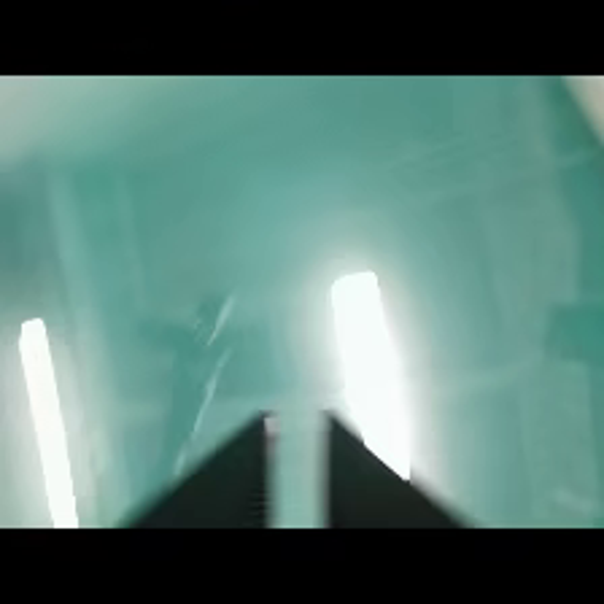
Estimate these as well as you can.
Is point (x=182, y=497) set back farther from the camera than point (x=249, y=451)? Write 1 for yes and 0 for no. 0
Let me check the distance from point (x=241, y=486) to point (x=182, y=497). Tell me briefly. roughly 1.2 cm
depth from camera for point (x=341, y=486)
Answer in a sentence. The depth is 13.0 cm.
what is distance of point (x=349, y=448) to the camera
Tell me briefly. About 13.9 cm from the camera.
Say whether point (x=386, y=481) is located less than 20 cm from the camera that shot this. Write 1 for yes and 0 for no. 1
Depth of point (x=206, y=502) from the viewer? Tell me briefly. Depth: 11.2 cm.
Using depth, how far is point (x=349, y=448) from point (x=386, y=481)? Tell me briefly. Around 1.9 cm.
